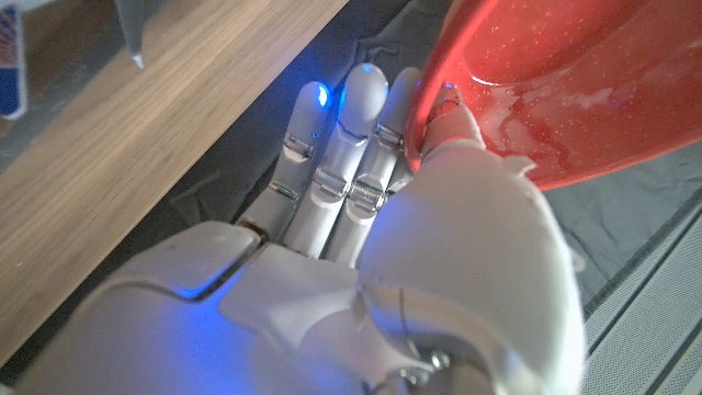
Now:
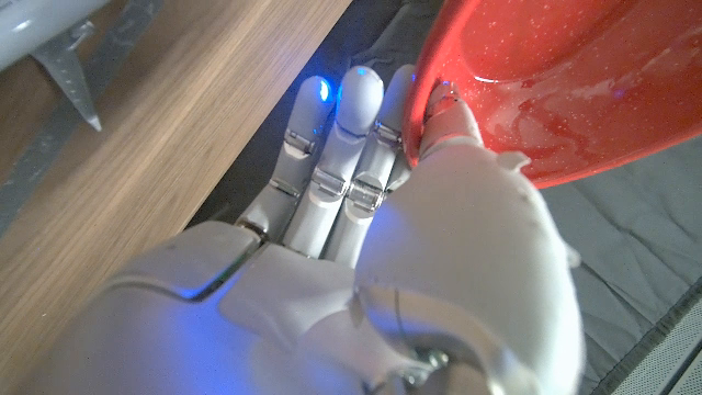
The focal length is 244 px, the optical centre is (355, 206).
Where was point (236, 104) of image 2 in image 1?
[247, 67]
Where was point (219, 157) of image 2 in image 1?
[219, 120]
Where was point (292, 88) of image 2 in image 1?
[297, 61]
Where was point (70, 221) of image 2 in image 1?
[74, 162]
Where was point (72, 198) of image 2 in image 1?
[84, 136]
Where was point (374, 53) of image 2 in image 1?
[381, 41]
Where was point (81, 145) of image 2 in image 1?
[108, 81]
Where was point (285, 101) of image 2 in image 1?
[289, 73]
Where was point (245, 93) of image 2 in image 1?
[257, 58]
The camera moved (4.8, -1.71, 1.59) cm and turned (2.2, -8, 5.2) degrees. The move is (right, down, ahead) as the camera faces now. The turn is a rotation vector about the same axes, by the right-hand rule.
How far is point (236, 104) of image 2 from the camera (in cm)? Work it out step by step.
Match in image 1: (247, 67)
Lens distortion: small, but non-square pixels can throw off triangulation
Depth by eye ≈ 31.3 cm
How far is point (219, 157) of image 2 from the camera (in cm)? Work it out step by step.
Match in image 1: (219, 120)
Lens distortion: small
Corrected for the turn = (219, 120) rotated by (-2.2, 8, -5.2) degrees = (256, 146)
Parallax in x = 256 - 219 = 37 px
Pixels from centre = 256 - 355 = -99 px
Depth = (focal length · move right - pixels from centre · move ahead) / parallax = (244 · 4.8 - (-99) · 1.59) / 37 = (1171.2 - (-157.41)) / 37 = 1328.61 / 37 = 35.9 cm
